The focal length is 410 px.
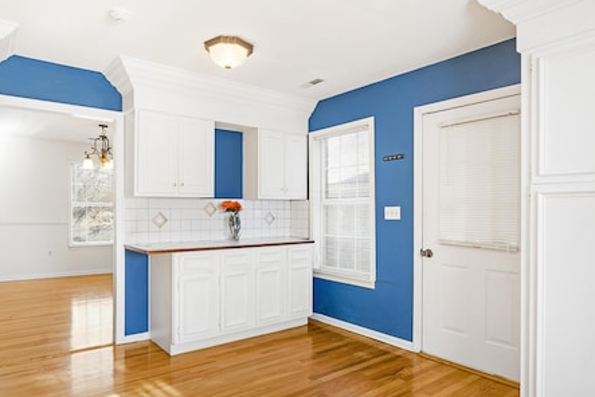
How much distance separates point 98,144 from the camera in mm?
7585

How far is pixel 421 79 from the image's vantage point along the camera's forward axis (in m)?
3.73

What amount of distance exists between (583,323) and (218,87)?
11.4ft

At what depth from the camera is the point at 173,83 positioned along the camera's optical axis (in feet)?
12.6

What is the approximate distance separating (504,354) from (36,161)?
26.0 feet

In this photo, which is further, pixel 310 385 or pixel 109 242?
pixel 109 242

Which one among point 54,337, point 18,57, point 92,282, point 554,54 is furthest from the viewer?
point 92,282

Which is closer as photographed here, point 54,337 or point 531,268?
point 531,268

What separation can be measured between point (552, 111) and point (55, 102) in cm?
369

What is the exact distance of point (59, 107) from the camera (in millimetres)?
3520

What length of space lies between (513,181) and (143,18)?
2.88 metres

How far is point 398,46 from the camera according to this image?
3.28 meters

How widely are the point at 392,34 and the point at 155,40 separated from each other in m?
1.77

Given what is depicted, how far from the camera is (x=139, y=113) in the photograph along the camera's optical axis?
12.2 ft

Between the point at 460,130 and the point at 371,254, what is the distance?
1.42 meters

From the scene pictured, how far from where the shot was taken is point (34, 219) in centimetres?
734

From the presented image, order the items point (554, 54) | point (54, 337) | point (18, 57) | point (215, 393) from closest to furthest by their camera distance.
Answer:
1. point (554, 54)
2. point (215, 393)
3. point (18, 57)
4. point (54, 337)

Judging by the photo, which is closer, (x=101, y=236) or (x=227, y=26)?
(x=227, y=26)

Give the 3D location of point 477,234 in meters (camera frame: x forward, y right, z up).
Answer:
(3.32, 1.43, -0.29)

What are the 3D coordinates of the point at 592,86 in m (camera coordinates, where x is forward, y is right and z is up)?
(2.18, 1.50, 0.56)

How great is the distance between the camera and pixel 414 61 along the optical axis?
3.58m

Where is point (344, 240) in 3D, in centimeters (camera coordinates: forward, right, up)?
(452, 51, -47)

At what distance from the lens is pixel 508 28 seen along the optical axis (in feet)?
9.63
